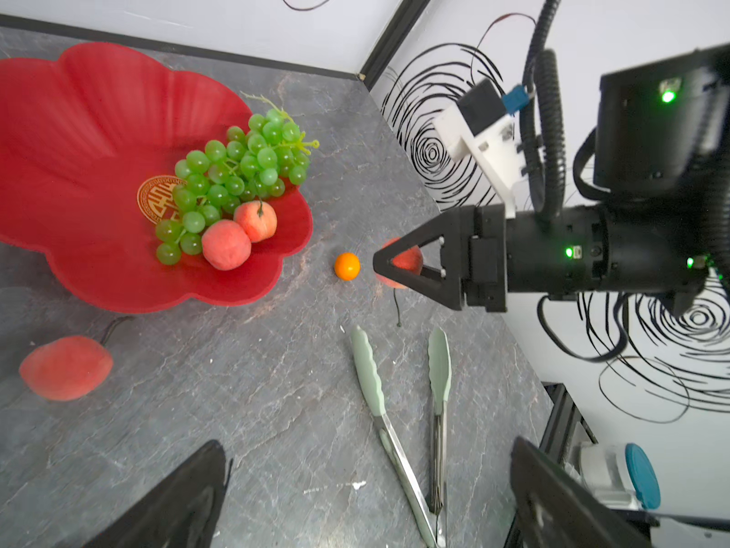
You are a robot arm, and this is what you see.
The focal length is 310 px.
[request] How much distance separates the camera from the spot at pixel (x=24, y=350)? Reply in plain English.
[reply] The spot at pixel (x=24, y=350) sits about 21 centimeters away.
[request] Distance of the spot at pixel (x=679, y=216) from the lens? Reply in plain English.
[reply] The depth is 17 centimeters.
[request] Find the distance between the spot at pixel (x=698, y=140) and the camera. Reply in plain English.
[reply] Estimated at 15 centimeters.
